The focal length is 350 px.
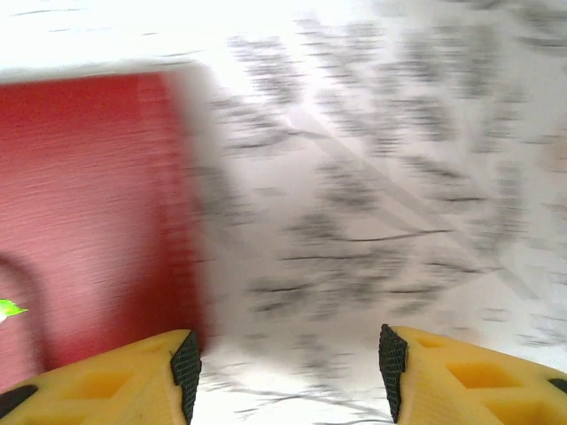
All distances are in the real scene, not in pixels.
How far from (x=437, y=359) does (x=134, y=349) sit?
6.6 centimetres

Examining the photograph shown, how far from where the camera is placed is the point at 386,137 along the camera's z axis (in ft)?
0.33

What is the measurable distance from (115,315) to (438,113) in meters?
0.10

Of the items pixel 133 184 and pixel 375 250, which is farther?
pixel 375 250

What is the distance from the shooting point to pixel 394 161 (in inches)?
3.99

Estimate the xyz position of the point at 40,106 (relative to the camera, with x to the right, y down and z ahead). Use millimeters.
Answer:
(-57, -24, 79)

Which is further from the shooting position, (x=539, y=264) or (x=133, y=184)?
(x=539, y=264)

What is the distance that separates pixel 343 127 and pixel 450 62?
0.04 meters

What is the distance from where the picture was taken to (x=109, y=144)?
8.2cm

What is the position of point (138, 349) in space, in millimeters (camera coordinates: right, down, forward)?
(-33, 31, 78)

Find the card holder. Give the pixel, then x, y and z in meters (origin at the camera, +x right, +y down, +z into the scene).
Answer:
(89,203), at (-0.048, -0.002, 0.084)

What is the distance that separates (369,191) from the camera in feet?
0.34

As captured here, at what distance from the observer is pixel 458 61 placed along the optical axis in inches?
3.88

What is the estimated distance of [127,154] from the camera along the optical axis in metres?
0.08

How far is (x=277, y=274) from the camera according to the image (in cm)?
10.3

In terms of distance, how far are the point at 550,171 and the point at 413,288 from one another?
0.06 m

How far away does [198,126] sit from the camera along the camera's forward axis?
0.10 m

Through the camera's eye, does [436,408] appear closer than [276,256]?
Yes
